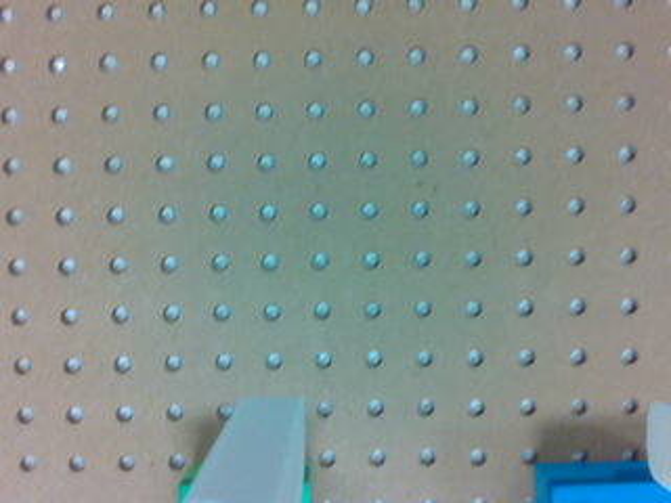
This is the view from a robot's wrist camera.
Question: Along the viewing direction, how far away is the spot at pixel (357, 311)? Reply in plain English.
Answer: It's about 322 millimetres away.

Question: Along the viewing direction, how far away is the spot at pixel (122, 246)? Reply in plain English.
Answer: It's about 322 millimetres away.

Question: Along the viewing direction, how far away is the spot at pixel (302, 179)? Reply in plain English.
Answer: It's about 319 millimetres away.

